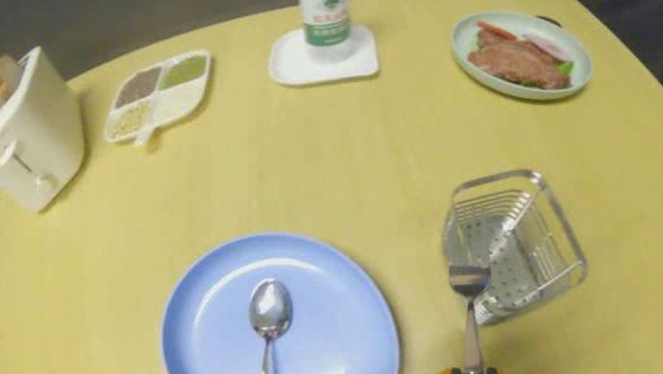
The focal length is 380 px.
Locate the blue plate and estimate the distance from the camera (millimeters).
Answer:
(332,320), 294 millimeters

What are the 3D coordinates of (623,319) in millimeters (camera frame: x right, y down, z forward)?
(251, 137, 246)

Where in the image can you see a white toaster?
(30, 130)

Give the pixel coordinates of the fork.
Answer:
(470, 286)

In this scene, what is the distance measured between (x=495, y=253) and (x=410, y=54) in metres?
0.332

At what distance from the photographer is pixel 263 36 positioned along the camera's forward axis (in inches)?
21.43

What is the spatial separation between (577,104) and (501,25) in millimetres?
194

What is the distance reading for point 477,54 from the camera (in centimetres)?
44.1

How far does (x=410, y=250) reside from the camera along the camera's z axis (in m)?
0.326

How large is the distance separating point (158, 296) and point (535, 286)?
35.4 centimetres

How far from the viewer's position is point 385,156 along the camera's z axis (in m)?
0.390

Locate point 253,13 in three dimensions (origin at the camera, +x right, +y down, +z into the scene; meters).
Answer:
(-0.182, -0.373, 0.663)

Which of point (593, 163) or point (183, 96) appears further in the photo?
point (183, 96)

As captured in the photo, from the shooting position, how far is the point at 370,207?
357 millimetres

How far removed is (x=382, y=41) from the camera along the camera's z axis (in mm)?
509

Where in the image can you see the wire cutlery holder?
(530, 239)

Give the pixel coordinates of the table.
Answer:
[110,279]

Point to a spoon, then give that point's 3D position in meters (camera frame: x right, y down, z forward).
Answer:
(269, 338), at (-0.060, 0.135, 0.291)

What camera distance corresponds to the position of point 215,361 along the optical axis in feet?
0.948

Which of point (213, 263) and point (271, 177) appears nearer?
point (213, 263)

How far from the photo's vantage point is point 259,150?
415 millimetres

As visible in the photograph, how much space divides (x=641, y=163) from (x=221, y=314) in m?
0.489

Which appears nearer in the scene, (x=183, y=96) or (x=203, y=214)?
(x=203, y=214)
